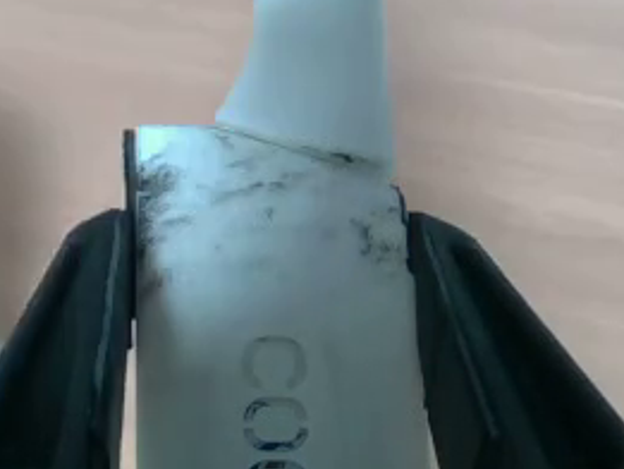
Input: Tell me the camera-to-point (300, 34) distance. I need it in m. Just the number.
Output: 0.132
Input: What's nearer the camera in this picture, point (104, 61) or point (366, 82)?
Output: point (366, 82)
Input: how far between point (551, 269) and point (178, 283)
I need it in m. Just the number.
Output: 0.398
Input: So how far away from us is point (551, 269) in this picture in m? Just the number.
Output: 0.479
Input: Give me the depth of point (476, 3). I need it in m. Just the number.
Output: 0.573
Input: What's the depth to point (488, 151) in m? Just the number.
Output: 0.521
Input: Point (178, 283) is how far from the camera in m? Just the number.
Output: 0.114
